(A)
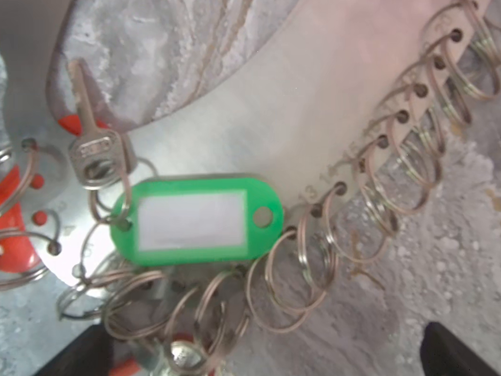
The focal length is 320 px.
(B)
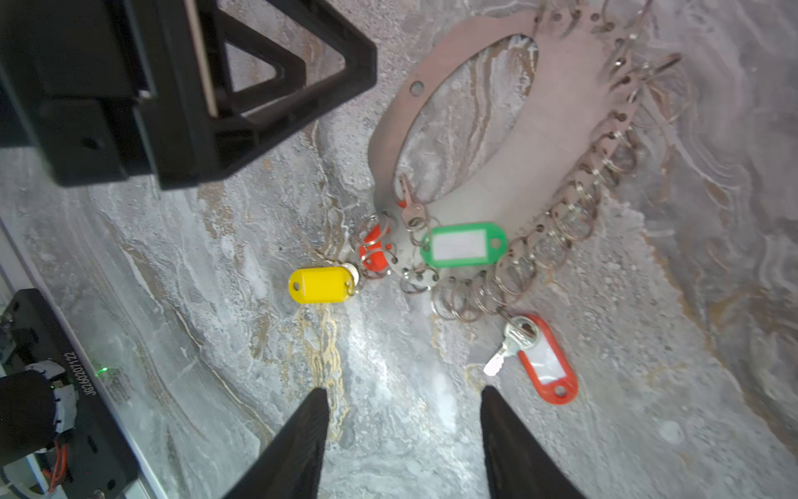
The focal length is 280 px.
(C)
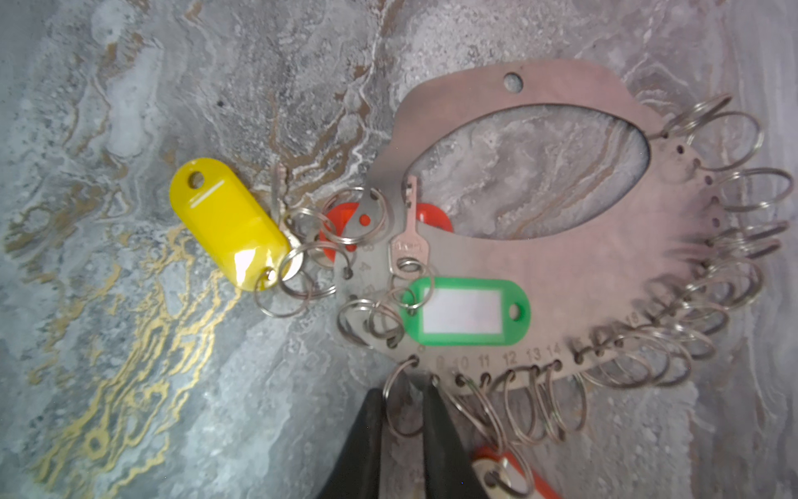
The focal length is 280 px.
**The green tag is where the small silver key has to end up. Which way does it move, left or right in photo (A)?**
right

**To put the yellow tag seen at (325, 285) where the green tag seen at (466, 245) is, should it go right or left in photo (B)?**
right

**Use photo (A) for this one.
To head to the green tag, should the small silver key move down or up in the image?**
down

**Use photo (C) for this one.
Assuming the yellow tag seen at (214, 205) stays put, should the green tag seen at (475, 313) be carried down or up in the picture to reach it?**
up

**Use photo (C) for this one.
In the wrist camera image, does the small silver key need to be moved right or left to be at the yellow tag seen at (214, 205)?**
left

